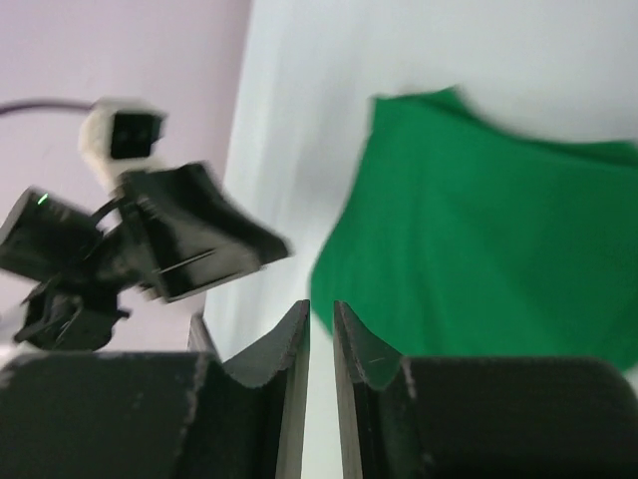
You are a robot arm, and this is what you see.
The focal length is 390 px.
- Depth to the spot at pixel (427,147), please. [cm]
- 27.1 cm
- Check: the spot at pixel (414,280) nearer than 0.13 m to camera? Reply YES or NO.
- NO
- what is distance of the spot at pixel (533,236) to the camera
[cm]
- 20.3 cm
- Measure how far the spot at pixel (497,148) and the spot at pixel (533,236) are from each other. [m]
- 0.057 m
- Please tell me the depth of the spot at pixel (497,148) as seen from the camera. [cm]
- 22.6 cm
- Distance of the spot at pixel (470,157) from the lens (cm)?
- 24.2 cm
